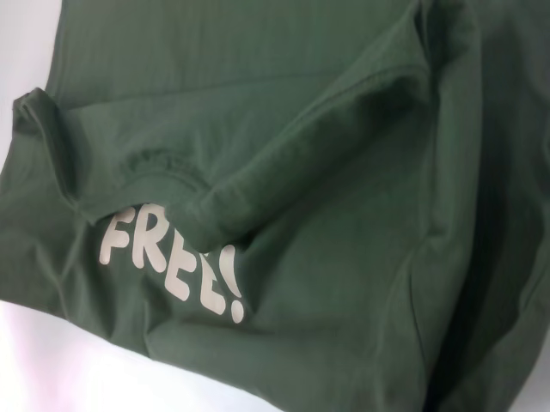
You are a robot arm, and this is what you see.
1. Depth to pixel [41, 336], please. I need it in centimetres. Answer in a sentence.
The camera is separated from pixel [41, 336] by 50 cm.
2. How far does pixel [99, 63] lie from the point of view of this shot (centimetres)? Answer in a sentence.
The camera sees pixel [99, 63] at a depth of 51 cm.
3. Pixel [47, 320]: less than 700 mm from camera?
Yep.
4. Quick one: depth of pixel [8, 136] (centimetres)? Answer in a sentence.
Looking through the camera, pixel [8, 136] is about 63 cm away.
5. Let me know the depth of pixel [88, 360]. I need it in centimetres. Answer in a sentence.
Along the camera's viewing axis, pixel [88, 360] is 45 cm out.
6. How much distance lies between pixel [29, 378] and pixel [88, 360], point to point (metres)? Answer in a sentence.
The 3D distance between pixel [29, 378] and pixel [88, 360] comes to 0.10 m.
